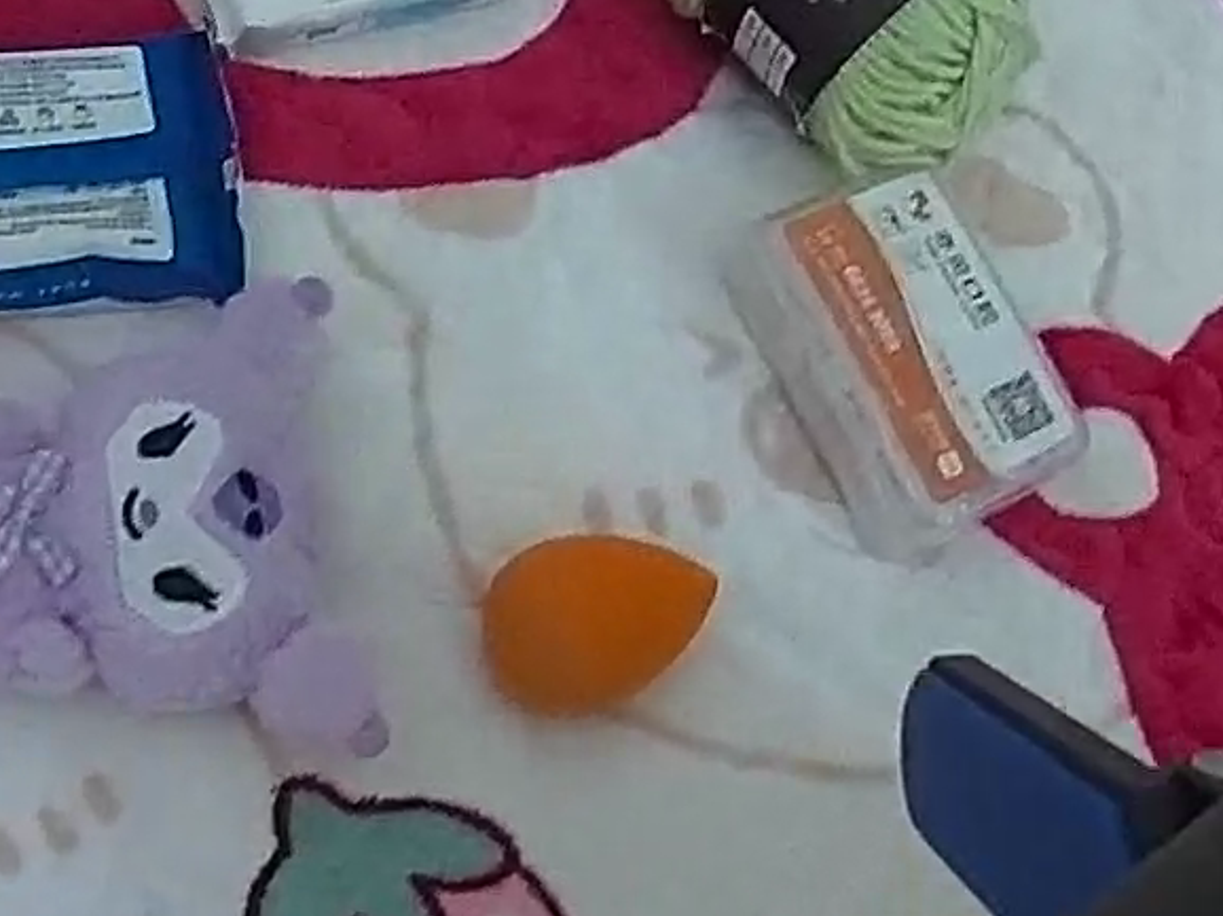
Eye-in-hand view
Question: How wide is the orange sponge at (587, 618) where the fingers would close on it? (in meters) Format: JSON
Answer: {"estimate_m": 0.052}

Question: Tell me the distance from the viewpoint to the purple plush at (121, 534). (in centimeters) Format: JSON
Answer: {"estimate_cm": 31.6}

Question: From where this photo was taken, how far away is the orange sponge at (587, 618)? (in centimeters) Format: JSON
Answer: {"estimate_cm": 33.4}

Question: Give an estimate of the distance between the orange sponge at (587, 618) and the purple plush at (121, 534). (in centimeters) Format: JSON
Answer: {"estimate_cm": 10.1}

